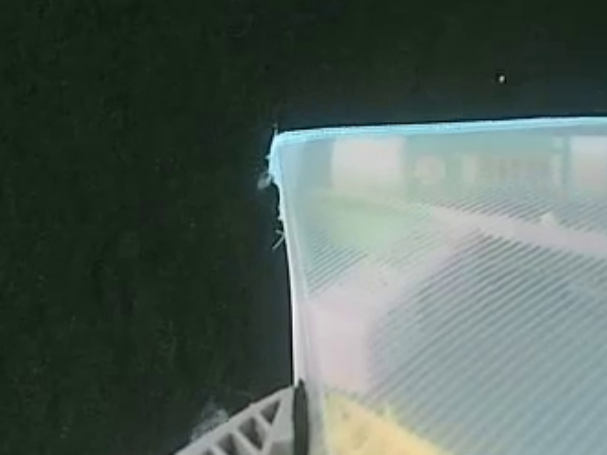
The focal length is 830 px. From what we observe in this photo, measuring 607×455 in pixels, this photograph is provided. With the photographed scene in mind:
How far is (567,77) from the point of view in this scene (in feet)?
0.91

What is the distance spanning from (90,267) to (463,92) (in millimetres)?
135

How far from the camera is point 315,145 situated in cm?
26.9

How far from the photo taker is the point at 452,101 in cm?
27.9

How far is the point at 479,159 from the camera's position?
0.26 metres

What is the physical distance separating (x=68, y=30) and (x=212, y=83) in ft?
0.17

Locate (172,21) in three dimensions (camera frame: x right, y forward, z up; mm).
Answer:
(-44, 297, 70)

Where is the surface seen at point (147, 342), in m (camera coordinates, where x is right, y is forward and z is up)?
(-0.049, 0.267, -0.037)

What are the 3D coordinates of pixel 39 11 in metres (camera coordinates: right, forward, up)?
(-0.089, 0.303, 0.073)

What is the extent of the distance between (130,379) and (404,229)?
99mm

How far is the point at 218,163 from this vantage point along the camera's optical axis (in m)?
0.28

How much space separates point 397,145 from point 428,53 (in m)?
0.04

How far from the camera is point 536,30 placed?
283 millimetres

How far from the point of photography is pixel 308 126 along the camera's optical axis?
282 mm

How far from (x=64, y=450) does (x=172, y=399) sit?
0.04 meters

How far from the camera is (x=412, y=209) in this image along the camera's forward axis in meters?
0.25

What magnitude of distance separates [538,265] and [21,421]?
16.6 centimetres

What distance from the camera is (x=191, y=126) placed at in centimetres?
28.6
